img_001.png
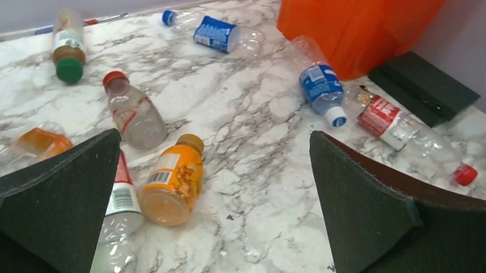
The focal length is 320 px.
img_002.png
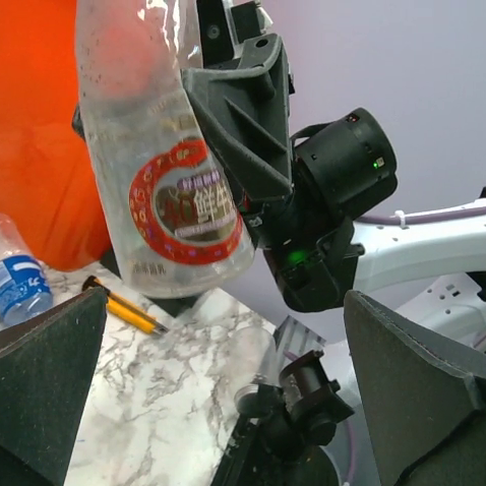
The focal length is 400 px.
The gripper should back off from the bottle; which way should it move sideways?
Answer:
right
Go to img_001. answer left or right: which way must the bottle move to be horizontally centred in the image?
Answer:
right
